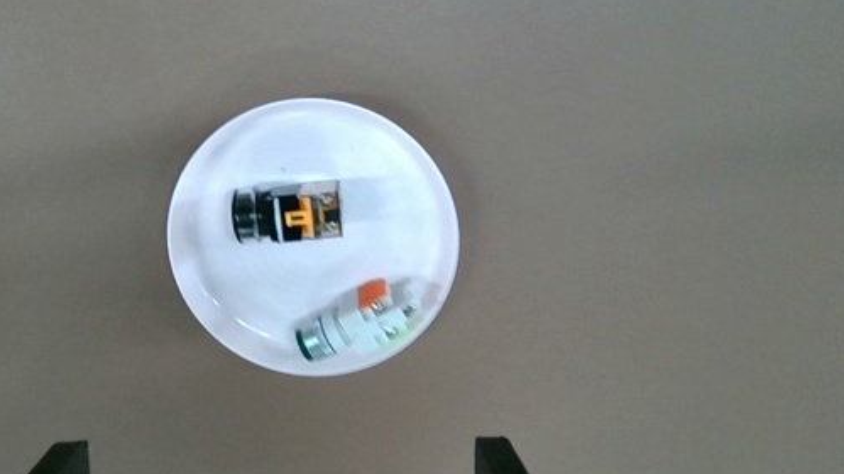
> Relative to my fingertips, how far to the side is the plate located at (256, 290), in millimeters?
left by 33 mm
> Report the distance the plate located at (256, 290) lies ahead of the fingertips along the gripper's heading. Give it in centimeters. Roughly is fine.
around 28 cm
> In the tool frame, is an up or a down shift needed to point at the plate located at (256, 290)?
down
